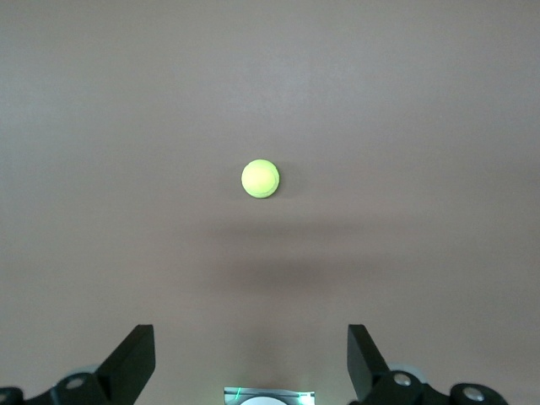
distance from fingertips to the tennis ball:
40.3 centimetres.
